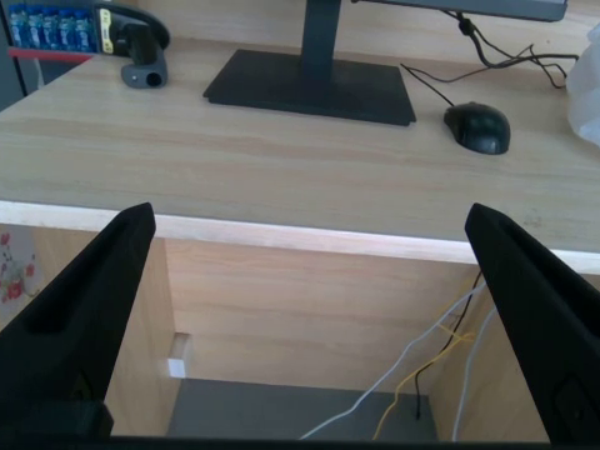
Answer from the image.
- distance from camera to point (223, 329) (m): 1.06
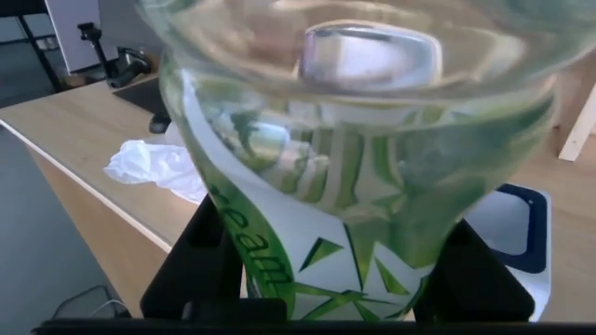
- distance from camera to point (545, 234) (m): 0.23
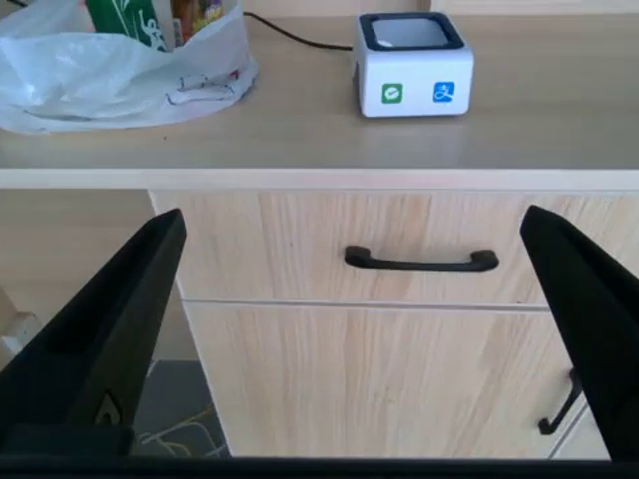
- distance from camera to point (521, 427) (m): 0.57
